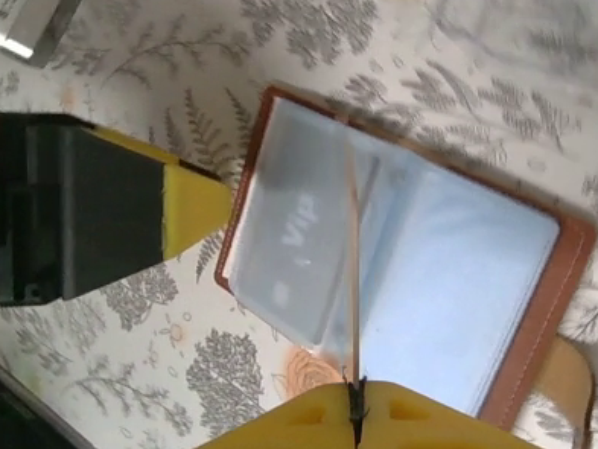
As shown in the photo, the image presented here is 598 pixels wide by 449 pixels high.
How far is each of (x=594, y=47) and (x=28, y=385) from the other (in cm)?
42.8

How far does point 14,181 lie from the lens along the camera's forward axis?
0.715 ft

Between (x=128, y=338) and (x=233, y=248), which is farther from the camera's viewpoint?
(x=128, y=338)

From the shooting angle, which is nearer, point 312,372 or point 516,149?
point 516,149

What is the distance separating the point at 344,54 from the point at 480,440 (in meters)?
0.207

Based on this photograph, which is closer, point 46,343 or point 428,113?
point 428,113

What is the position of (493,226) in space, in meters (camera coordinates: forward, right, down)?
(0.205, 0.068, 0.001)

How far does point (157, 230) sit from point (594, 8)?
17.0 centimetres

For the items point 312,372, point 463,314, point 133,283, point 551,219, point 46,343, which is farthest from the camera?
point 46,343

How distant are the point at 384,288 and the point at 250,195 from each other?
84 millimetres

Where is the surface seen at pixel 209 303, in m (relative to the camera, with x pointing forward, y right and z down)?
(0.318, -0.046, 0.041)

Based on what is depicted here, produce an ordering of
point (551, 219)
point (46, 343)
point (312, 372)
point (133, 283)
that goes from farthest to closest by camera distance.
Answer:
1. point (46, 343)
2. point (133, 283)
3. point (312, 372)
4. point (551, 219)

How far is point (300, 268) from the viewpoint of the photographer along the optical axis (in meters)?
0.260

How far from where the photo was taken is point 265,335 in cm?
29.4

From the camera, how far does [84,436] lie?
15.89 inches

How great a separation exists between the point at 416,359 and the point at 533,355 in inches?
1.75

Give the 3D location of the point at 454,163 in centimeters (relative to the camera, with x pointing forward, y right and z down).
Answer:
(22.3, 6.0, -2.3)

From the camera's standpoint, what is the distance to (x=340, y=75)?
0.255 meters

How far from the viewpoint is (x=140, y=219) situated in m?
0.216

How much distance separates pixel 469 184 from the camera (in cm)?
21.0

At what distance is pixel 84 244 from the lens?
0.211 m

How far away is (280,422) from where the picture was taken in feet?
0.259
